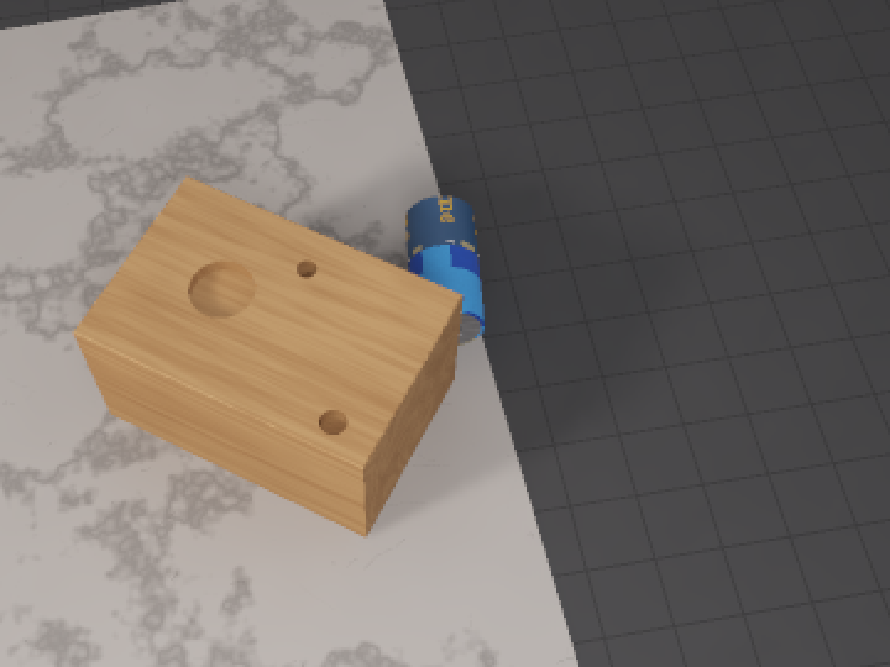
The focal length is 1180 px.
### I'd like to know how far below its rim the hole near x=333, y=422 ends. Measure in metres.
0.006

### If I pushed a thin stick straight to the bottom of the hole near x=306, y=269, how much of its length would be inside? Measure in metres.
0.007

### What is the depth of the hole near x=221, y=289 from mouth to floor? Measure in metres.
0.005

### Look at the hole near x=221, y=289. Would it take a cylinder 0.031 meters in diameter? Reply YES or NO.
NO

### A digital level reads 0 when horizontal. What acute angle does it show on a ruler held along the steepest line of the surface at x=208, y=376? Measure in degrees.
1

